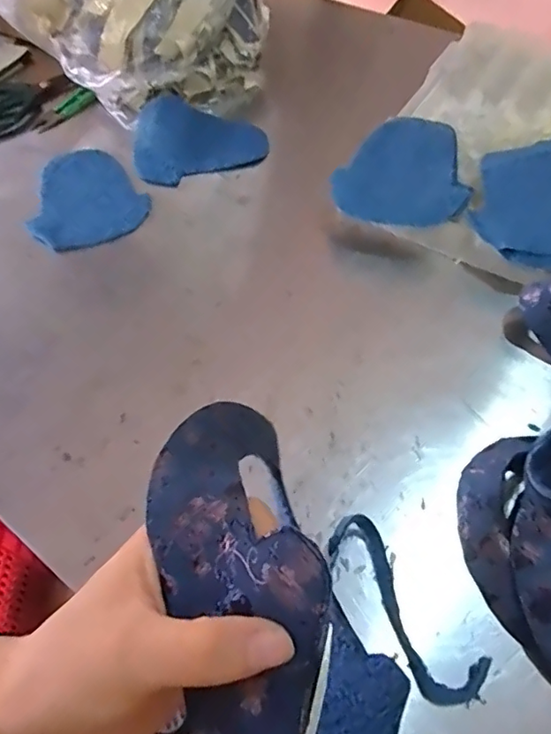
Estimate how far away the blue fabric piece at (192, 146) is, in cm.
62.0
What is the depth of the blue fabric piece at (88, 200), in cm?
58.5
